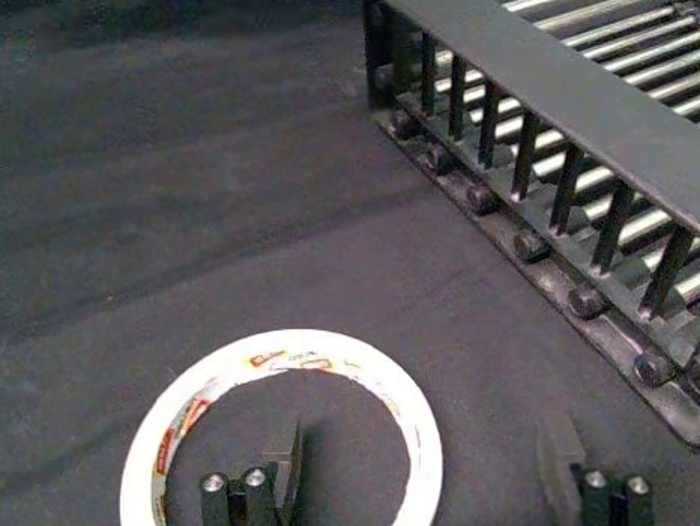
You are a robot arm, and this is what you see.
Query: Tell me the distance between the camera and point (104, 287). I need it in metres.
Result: The image puts point (104, 287) at a depth of 0.246 metres.
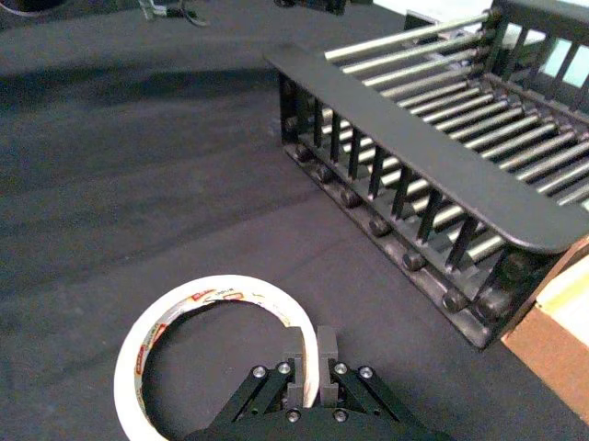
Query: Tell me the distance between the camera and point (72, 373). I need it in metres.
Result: The image puts point (72, 373) at a depth of 0.183 metres.
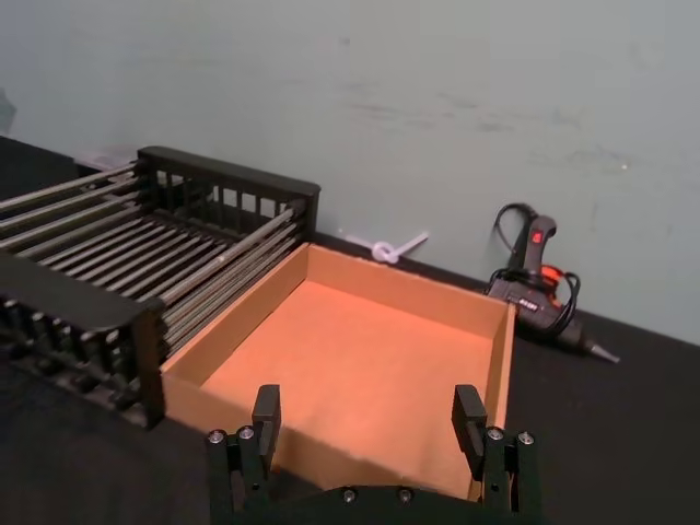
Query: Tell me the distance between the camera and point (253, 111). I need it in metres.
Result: The image puts point (253, 111) at a depth of 0.512 metres.
